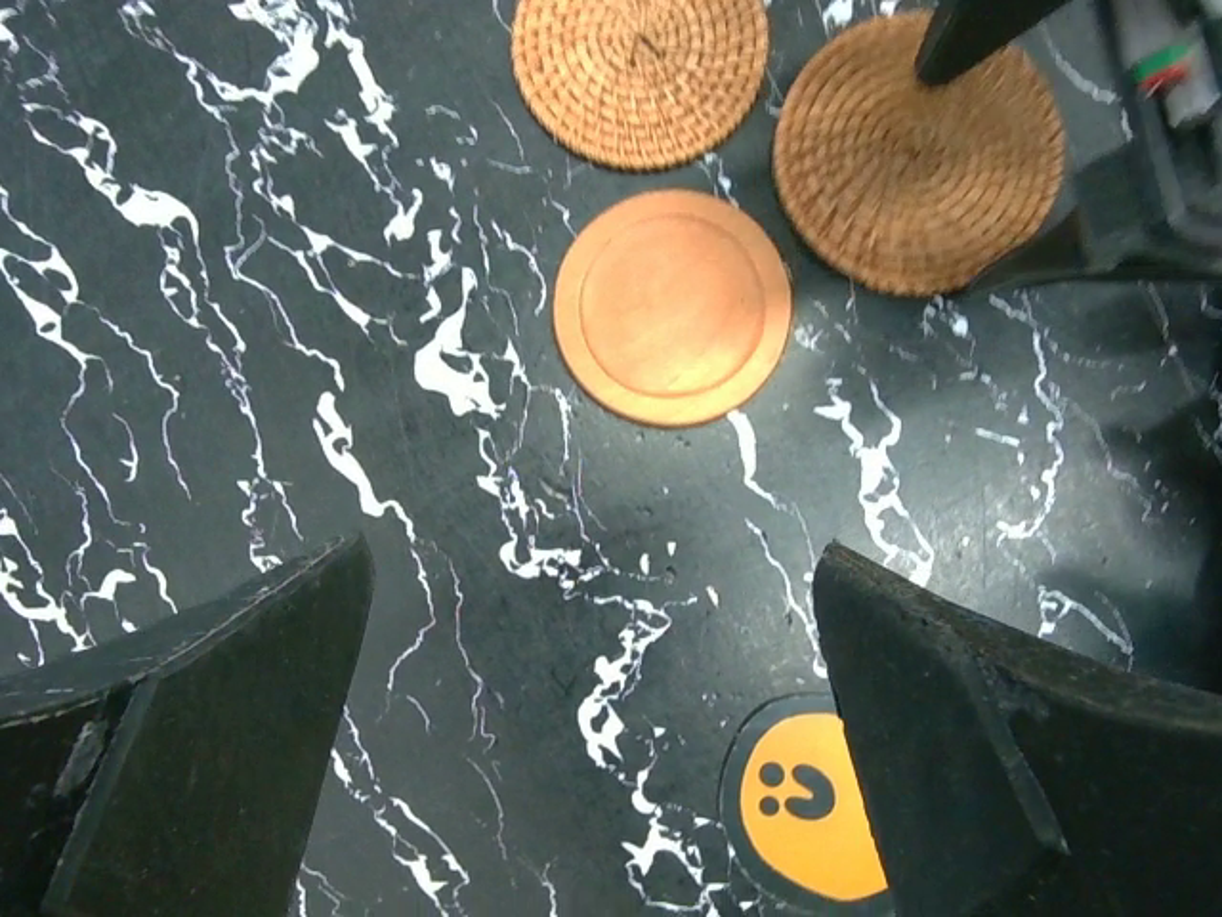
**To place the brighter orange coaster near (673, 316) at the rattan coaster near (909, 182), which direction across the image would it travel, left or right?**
right

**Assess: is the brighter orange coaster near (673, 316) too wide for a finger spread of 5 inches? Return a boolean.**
false

